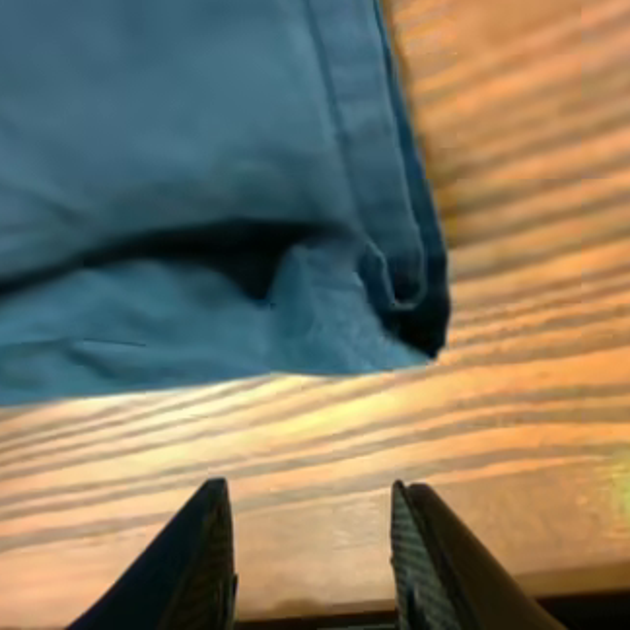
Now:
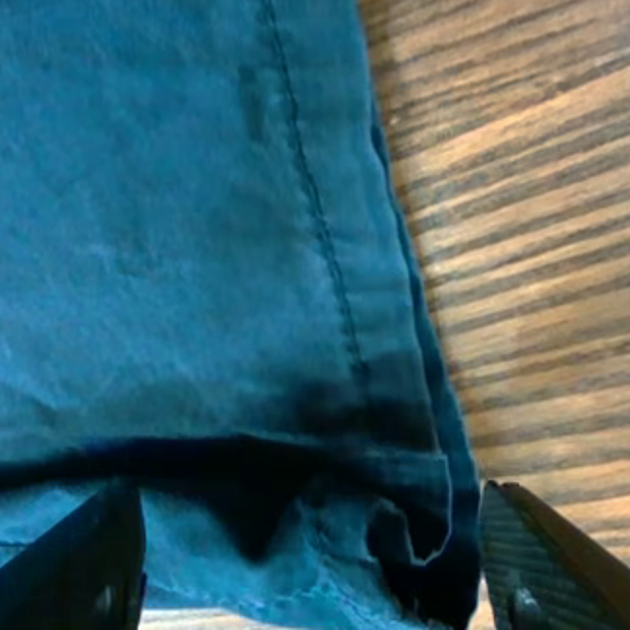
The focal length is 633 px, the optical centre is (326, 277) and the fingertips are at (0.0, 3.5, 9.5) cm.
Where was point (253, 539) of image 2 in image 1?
[257, 287]
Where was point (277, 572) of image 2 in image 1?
[281, 314]
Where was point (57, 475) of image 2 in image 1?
[82, 263]
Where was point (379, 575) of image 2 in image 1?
[367, 297]
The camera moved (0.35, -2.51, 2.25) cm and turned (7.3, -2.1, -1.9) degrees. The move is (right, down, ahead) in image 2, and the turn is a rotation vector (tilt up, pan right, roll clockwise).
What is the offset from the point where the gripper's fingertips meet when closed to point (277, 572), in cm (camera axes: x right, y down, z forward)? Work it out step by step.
Same point in image 1: (281, 314)
Lens distortion: small
With the camera's turn undone = (281, 314) rotated by (-7.3, 2.1, 1.9) degrees = (301, 395)
Shift in y = 395 - 572 = -177 px
Pixels from centre = 395 - 277 = 118 px
Depth = (focal length * move down - pixels from centre * move ahead) / shift = (633 * (-2.51) - 118 * 2.25) / (-177) = (-1588.83 - 265.5) / (-177) = -1854.33 / (-177) = 10.5 cm
Right of the camera = (x - centre x) * depth / focal length = (277 - 326) * 10.5 / 633 = -0.8 cm
Down from the camera = (y - centre y) * depth / focal length = (572 - 277) * 10.5 / 633 = 4.9 cm
Offset = (right, down, depth) - fingertips = (-0.8, 4.9, 10.5) - (0.0, 3.5, 9.5) = (-0.8, 1.4, 1.0) cm
Between the fingers? maybe
